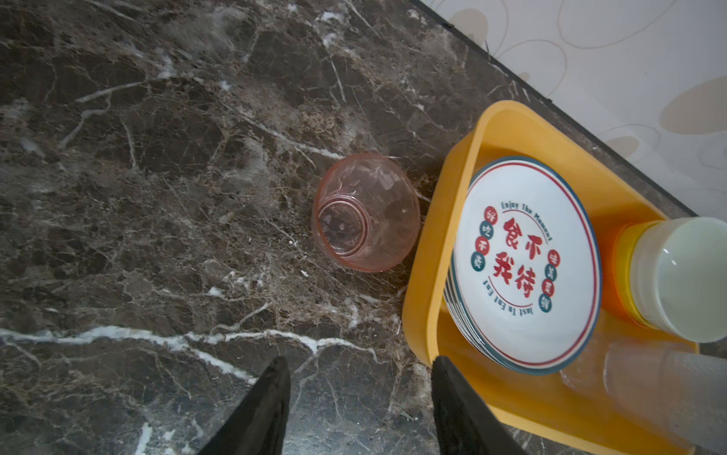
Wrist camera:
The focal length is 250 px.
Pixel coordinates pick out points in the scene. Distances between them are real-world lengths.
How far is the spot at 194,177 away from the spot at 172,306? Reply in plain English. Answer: The segment joining the spot at 194,177 and the spot at 172,306 has a length of 93 mm.
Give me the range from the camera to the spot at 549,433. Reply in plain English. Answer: Relative to the camera, the spot at 549,433 sits at a depth of 200 mm.
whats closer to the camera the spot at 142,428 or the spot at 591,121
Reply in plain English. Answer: When the spot at 142,428 and the spot at 591,121 are compared by distance to the camera, the closer is the spot at 142,428.
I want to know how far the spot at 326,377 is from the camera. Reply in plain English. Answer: In camera coordinates, the spot at 326,377 has a depth of 218 mm.
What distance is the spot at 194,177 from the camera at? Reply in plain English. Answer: The depth of the spot at 194,177 is 204 mm.
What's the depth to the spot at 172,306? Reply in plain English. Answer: The spot at 172,306 appears at a camera distance of 189 mm.
